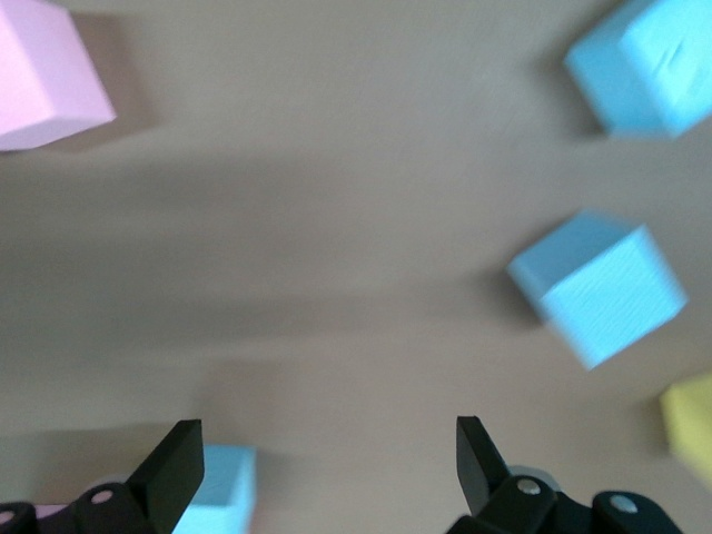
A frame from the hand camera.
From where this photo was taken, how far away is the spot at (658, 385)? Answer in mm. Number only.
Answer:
328
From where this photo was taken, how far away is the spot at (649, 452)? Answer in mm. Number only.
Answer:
347
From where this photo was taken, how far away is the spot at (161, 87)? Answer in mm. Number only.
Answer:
261
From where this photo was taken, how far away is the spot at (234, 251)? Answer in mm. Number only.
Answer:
293
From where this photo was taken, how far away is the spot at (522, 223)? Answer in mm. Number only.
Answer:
291
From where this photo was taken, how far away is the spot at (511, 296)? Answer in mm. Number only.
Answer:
307
